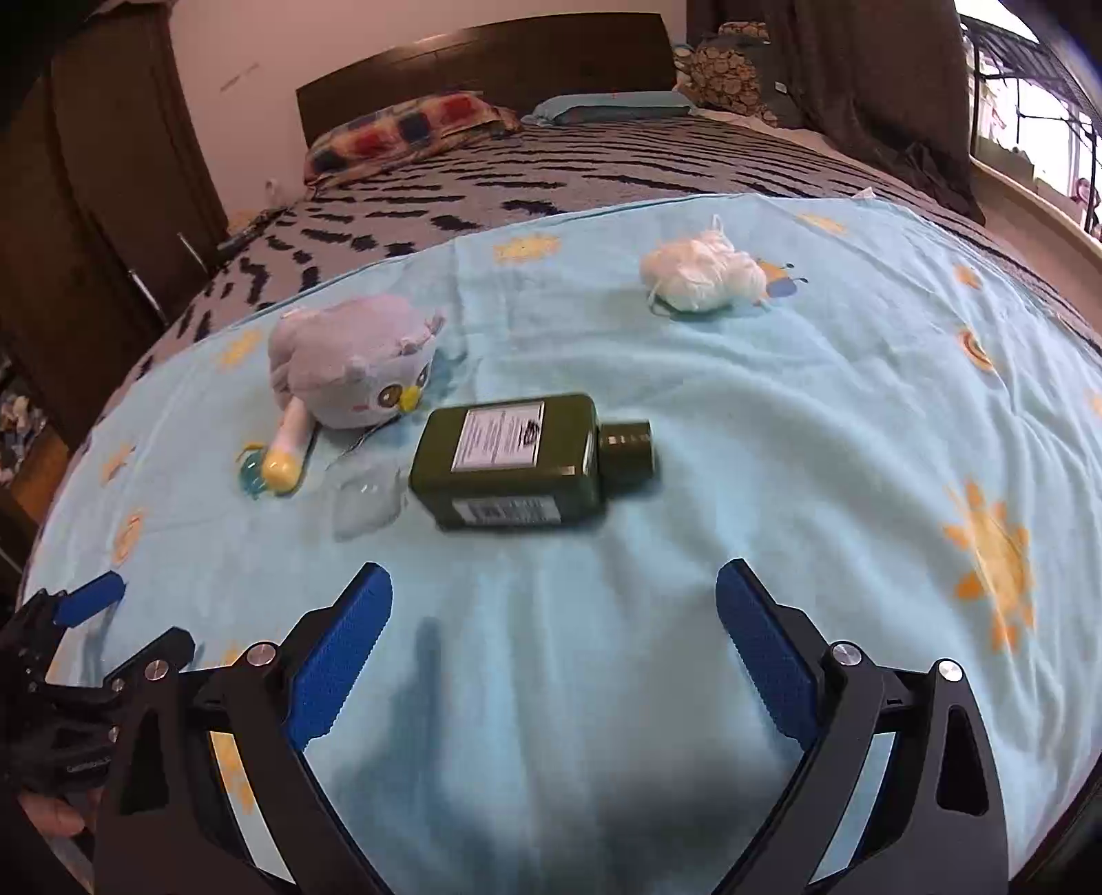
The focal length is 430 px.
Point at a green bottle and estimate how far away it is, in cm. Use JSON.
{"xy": [534, 461], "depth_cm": 13.2}
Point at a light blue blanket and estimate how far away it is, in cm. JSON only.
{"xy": [552, 719], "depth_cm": 9.8}
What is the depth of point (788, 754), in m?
0.074
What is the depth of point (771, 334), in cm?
18.8
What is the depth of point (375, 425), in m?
0.199
